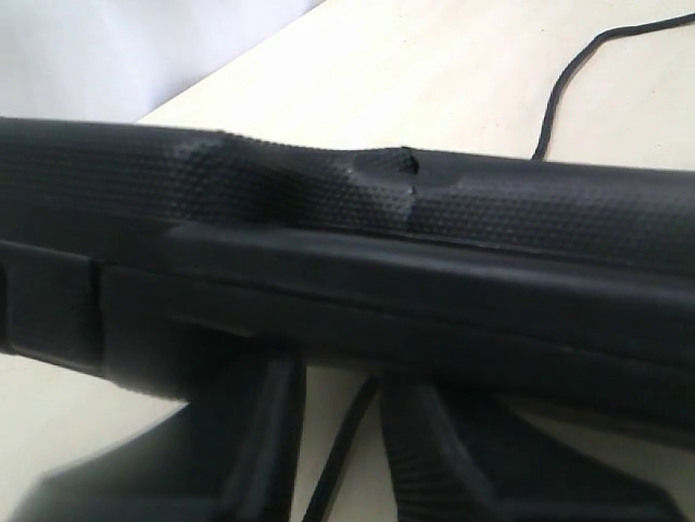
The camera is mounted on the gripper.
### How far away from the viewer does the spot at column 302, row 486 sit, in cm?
21.5 cm

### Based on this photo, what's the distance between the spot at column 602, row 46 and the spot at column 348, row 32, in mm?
242 mm

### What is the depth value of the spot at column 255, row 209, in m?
0.095 m

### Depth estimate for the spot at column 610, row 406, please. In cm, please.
7.8 cm

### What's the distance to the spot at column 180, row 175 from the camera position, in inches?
3.6 in

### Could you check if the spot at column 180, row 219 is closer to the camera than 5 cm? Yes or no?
No

